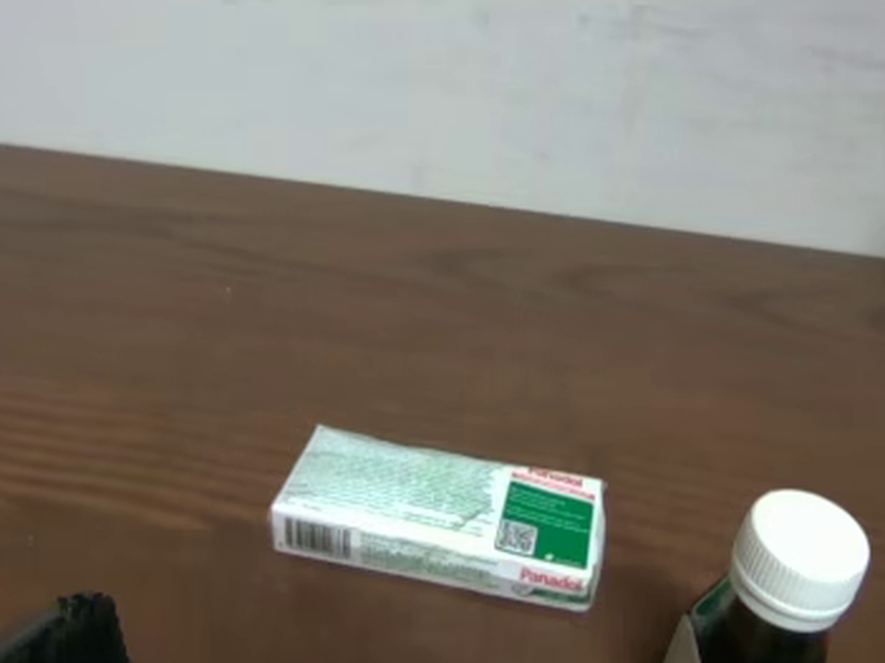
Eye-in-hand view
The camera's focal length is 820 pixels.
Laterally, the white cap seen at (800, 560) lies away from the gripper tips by 73 millimeters right.
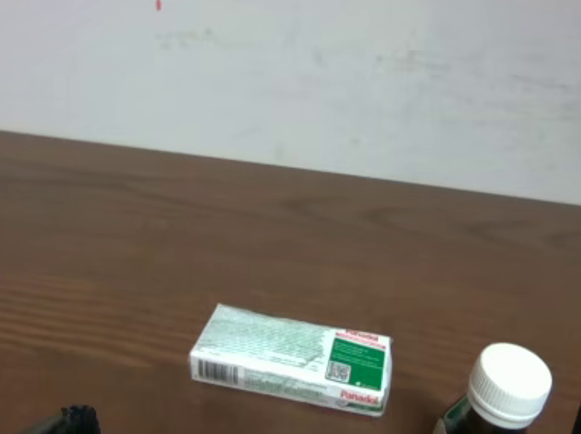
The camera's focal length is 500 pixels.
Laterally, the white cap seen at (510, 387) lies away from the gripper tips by 72 millimeters right.
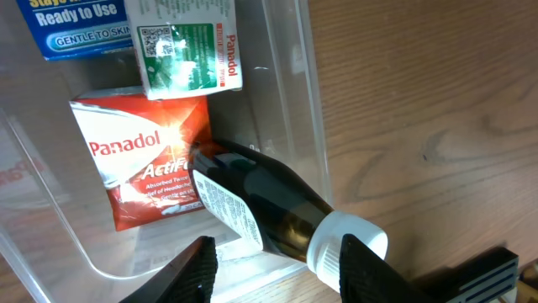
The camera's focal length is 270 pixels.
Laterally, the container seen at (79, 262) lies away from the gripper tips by 147 millimeters left.
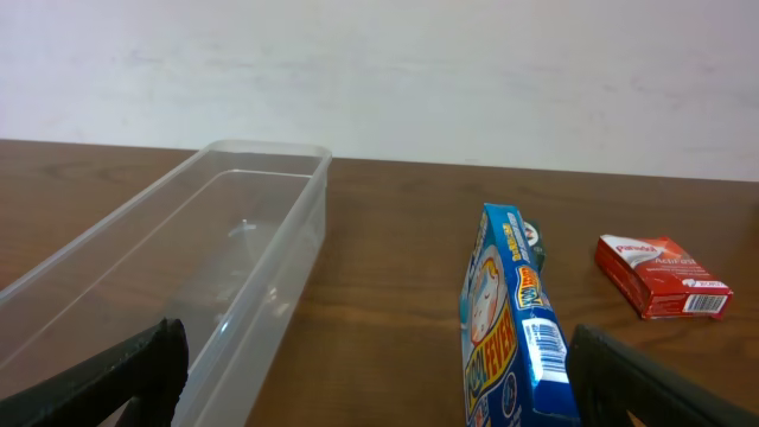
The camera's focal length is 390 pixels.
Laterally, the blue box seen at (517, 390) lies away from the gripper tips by 54 millimeters right.
